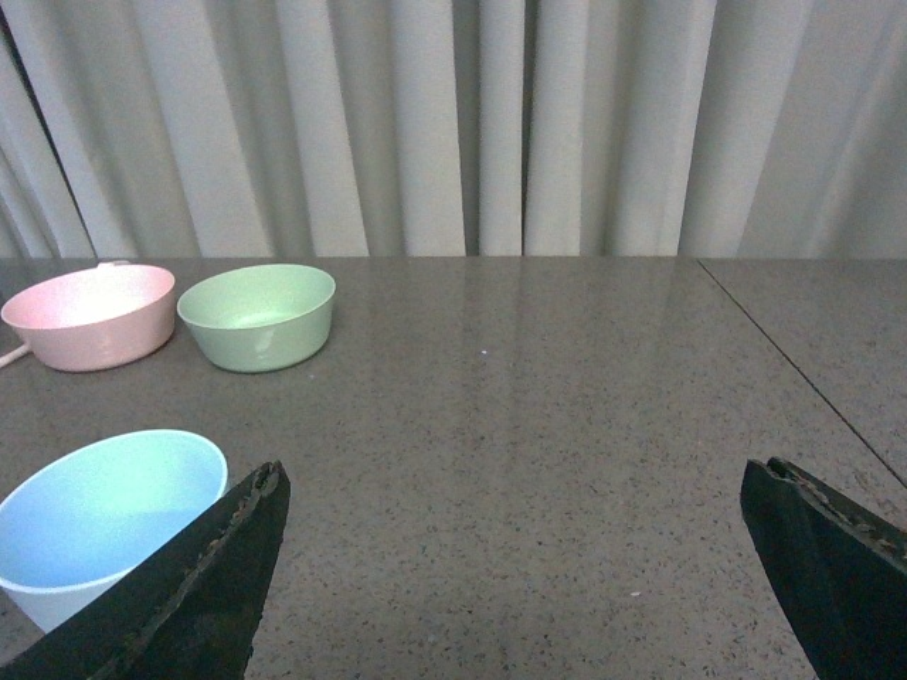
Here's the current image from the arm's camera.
Prompt: Find the gripper-frame vertical offset from the pointing axis to the light blue cup @ (89, 516).
Response: down 0.107 metres

Prompt: Is the light blue cup @ (89, 516) still farther away than 0.04 metres along the line the tool tip is pointing? Reply YES or NO.
Response: YES

Prompt: Is the light blue cup @ (89, 516) sitting left or right of the fingertips?
Response: left

